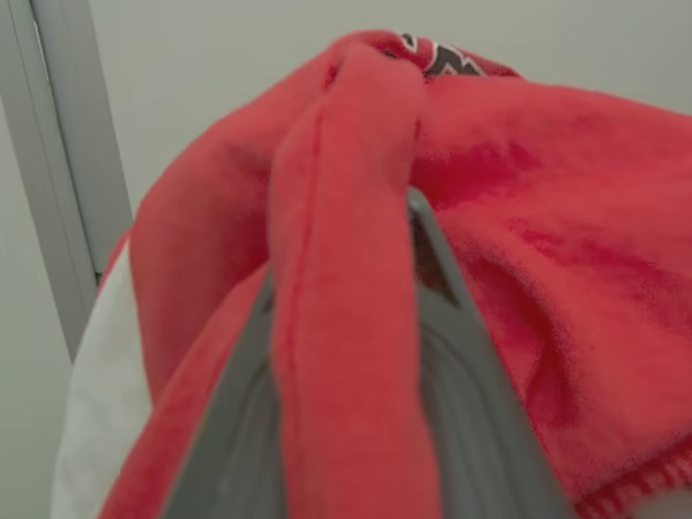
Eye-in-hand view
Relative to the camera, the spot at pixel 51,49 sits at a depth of 43 centimeters.
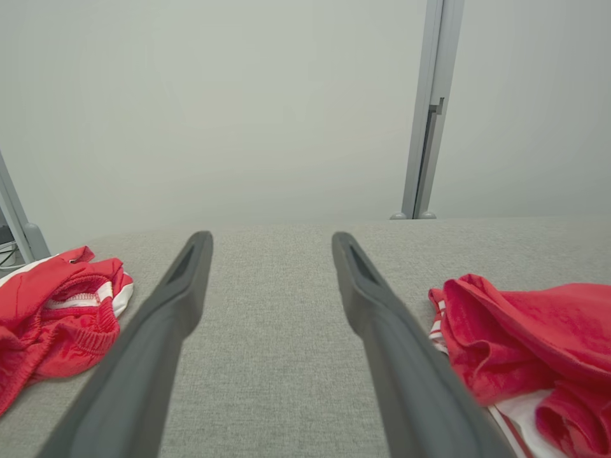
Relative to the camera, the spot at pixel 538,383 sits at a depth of 20 centimeters.
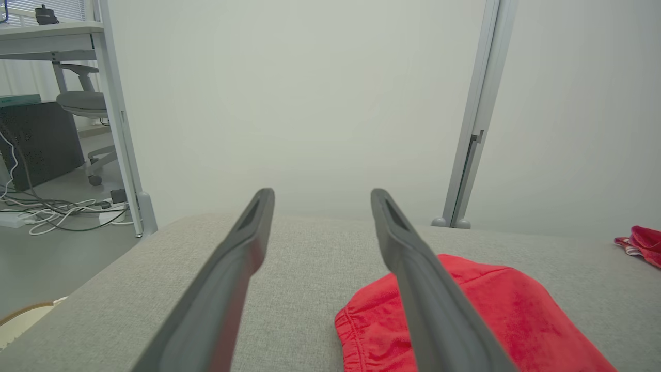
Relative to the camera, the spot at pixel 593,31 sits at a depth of 53 centimeters.
